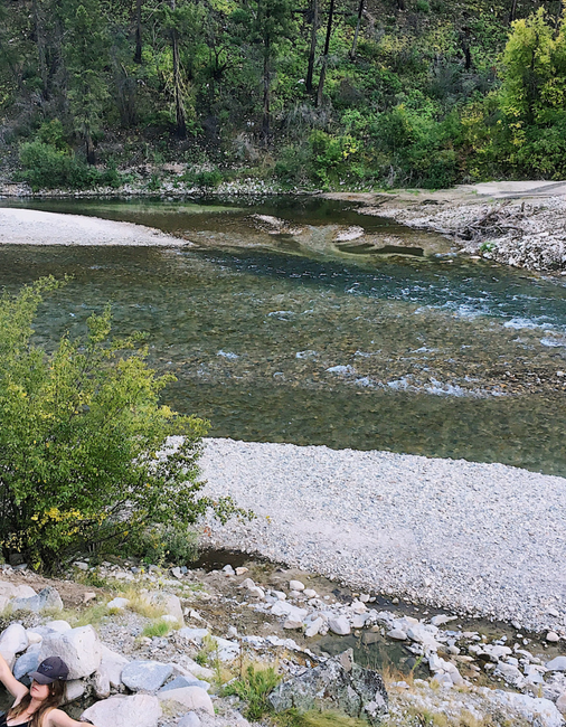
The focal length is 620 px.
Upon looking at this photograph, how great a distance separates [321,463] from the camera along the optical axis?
36.9 feet

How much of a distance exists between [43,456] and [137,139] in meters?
41.5

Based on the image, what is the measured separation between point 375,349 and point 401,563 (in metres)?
8.54

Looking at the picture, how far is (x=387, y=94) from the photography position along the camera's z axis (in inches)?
1780

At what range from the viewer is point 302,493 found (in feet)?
33.9

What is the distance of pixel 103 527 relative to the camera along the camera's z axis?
8.03m

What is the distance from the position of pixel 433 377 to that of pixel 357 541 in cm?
685

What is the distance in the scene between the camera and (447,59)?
46.9 metres

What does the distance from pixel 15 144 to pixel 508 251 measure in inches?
1439

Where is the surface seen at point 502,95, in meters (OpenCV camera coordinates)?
(12.30, -15.04, 34.92)

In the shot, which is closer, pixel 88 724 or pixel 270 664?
pixel 88 724

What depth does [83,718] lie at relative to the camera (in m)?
4.99

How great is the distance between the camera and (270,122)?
43.3 metres

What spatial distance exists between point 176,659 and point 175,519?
2.63 metres

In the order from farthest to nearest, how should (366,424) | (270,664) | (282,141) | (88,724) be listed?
1. (282,141)
2. (366,424)
3. (270,664)
4. (88,724)

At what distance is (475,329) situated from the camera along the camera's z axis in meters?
18.2

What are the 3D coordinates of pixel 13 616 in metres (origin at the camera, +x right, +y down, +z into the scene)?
(-2.70, 2.54, 6.16)

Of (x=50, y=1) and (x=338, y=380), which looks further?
(x=50, y=1)

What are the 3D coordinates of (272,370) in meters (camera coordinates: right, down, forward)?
(-0.28, 0.18, 15.42)

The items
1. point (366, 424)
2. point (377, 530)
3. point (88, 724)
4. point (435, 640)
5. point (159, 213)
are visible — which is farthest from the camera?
point (159, 213)

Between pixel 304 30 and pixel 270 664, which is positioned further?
pixel 304 30

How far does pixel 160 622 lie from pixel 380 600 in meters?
3.17

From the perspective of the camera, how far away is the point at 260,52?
41.1 meters
